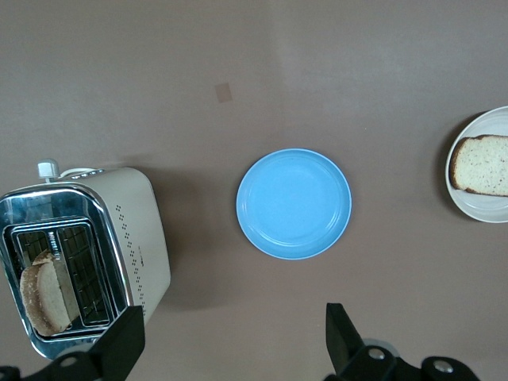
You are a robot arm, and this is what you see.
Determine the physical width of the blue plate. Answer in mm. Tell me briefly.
198 millimeters wide.
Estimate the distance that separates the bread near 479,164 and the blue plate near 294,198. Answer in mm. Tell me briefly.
Estimated: 317 millimeters.
